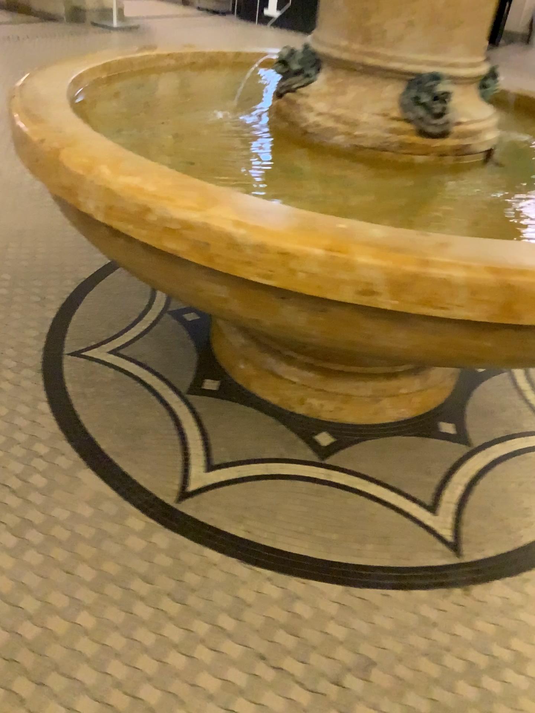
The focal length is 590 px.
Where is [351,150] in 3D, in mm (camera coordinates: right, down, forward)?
(210, -493, 1464)

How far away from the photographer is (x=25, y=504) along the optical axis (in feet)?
4.58

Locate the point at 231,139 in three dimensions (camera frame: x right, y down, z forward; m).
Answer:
(-0.10, -0.58, 1.63)

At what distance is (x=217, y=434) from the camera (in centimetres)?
167

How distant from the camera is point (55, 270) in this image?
2312 millimetres

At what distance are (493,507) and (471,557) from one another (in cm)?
20

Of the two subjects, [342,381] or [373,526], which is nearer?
[373,526]

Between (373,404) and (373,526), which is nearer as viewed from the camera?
(373,526)

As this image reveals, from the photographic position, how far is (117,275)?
91.9 inches

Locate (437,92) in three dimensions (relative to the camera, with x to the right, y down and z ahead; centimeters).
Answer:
(41, -62, 142)

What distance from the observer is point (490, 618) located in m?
1.29

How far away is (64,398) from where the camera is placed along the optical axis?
5.58 ft

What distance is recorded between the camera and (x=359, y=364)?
1601 millimetres

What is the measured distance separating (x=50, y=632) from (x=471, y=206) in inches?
52.2

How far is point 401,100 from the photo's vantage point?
1.42 meters

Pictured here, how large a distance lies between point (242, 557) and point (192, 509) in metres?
0.18

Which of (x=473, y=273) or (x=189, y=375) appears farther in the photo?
(x=189, y=375)

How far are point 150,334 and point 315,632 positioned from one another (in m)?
1.14

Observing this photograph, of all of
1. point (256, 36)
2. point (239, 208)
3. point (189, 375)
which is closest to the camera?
point (239, 208)

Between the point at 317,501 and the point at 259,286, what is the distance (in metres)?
0.72

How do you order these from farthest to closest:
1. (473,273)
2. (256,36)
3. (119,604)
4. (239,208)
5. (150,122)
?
(256,36), (150,122), (119,604), (239,208), (473,273)

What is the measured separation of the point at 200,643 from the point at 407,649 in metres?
0.42

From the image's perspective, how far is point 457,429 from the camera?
1806mm
